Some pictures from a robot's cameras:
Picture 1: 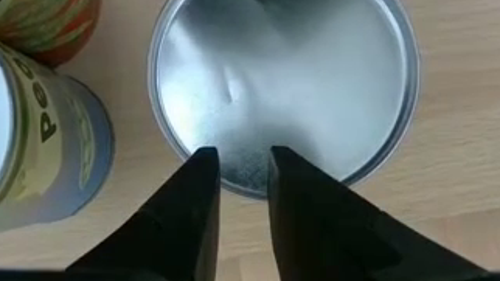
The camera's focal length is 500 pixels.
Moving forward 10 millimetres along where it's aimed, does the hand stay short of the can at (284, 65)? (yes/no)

Yes

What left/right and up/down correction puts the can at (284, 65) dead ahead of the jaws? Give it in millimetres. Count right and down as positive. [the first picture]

[13, -15]

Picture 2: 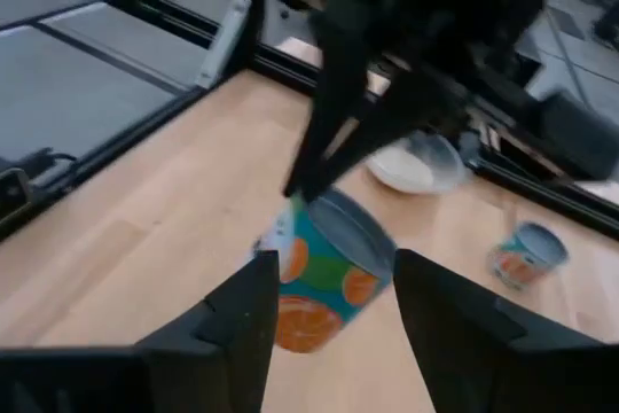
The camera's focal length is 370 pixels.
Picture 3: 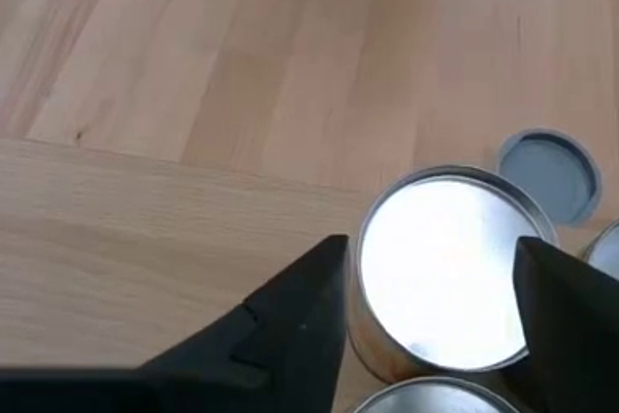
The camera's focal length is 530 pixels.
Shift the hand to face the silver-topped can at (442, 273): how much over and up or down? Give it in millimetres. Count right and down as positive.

[8, 36]

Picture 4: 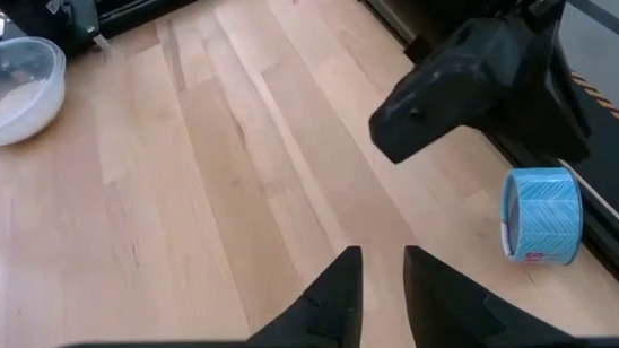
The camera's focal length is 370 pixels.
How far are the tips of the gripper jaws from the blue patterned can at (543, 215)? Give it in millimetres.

144

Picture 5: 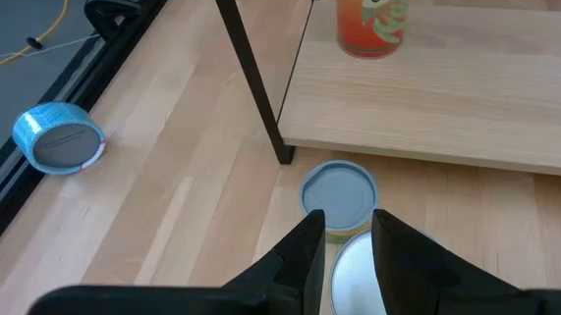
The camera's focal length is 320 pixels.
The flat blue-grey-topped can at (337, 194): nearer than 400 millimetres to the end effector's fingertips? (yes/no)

Yes

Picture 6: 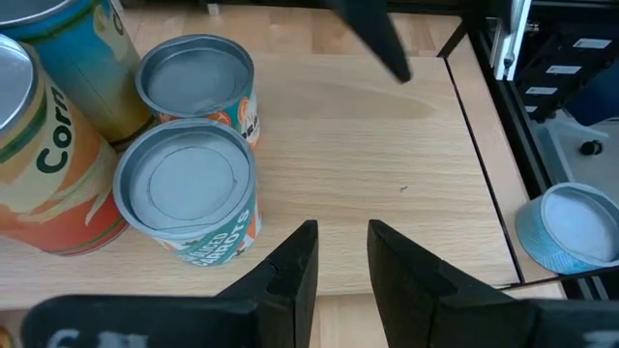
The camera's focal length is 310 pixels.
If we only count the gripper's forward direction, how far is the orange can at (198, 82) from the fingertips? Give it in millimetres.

92

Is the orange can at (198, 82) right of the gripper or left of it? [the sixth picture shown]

left

